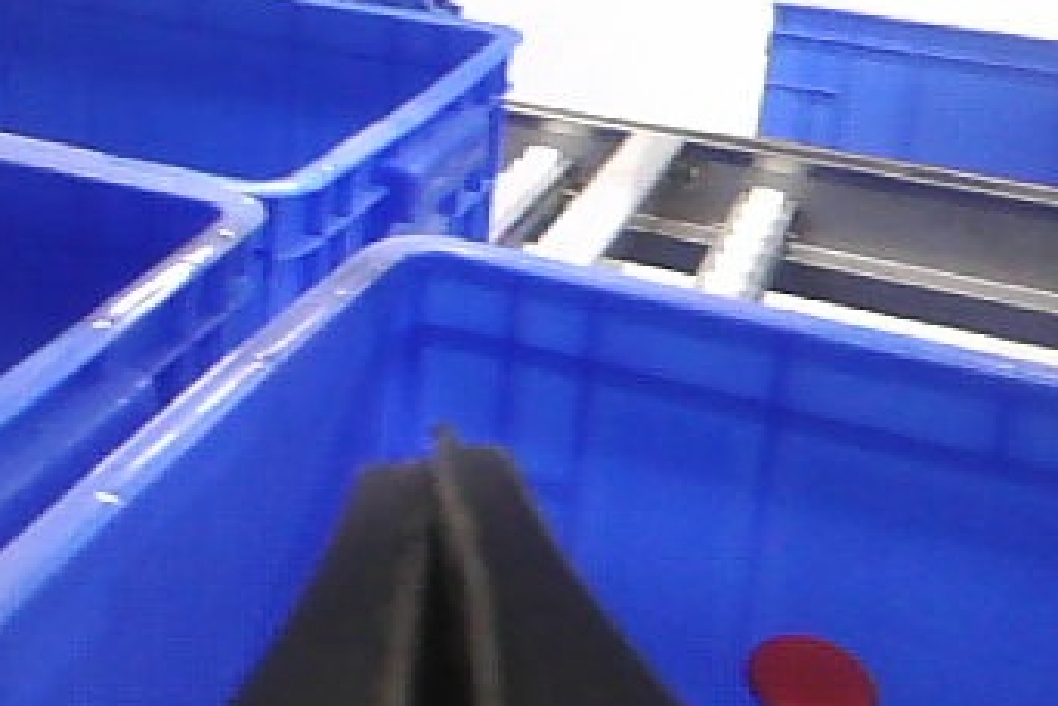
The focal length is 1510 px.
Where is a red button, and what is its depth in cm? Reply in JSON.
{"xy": [808, 682], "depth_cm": 43.5}
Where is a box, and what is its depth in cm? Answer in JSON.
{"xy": [143, 78], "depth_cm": 88.7}
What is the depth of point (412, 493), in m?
0.106
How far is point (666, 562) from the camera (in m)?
0.510
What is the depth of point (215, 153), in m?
0.879
